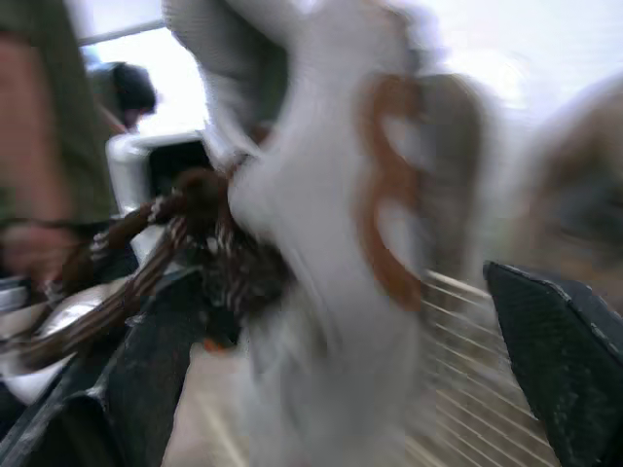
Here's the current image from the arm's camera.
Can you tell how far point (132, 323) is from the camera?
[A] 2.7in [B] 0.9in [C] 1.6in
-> [A] 2.7in
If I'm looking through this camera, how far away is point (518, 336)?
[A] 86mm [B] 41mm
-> [A] 86mm
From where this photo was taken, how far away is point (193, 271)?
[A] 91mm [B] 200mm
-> [A] 91mm
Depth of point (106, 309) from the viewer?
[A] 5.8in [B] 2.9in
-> [B] 2.9in
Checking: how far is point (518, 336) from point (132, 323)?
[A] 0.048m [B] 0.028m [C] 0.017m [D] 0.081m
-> [D] 0.081m
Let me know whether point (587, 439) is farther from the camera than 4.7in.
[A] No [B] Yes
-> [A] No
